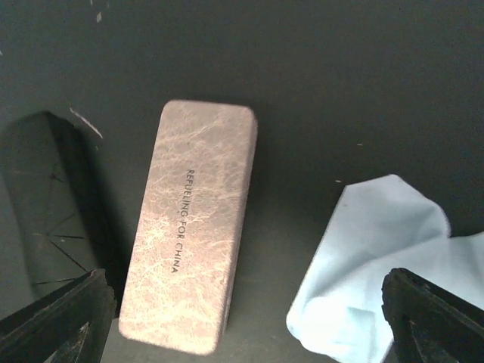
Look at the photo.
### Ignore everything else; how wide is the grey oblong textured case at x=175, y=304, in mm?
66mm, roughly.

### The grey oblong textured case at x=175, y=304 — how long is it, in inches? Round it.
6in or so.

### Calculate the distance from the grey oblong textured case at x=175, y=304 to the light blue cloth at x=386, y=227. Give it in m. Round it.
Best guess: 0.15m.

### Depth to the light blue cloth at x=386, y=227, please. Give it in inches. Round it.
It's 8in away.

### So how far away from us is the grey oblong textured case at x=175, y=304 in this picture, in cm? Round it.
I'd estimate 18cm.

